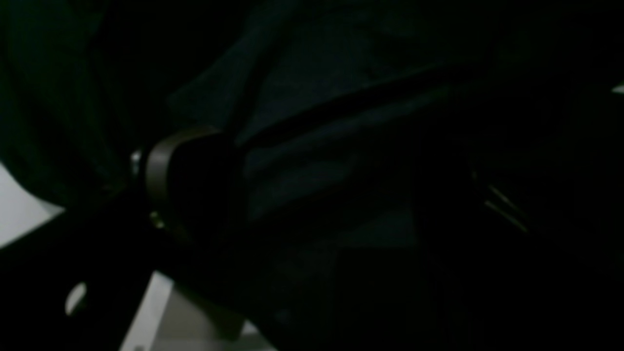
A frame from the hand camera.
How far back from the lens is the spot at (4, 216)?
0.131 m.

